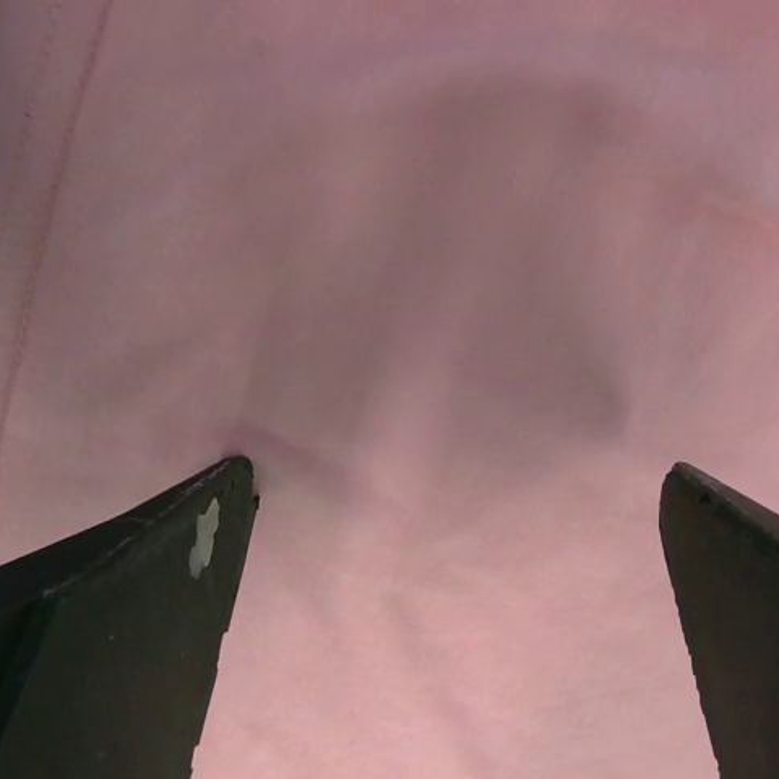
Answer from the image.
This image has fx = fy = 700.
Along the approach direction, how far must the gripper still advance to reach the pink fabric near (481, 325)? Something like 2.4 cm.
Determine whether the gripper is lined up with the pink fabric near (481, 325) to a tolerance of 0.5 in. No
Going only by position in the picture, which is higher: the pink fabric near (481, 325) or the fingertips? The pink fabric near (481, 325) is higher in the picture.
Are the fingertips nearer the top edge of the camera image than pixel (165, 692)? Yes.
